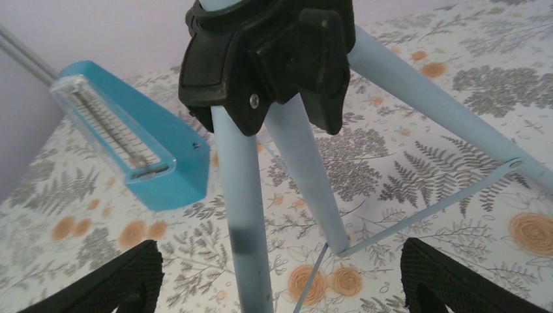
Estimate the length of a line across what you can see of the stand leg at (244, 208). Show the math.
Physical span ≈ 1.3 cm
Edge pixels: (226, 211), (262, 206)
Span in the image = √((262 − 226)² + (211 − 206)²) = 36 px
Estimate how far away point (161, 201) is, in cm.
38.3
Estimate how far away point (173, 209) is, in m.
0.39
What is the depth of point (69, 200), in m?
0.48
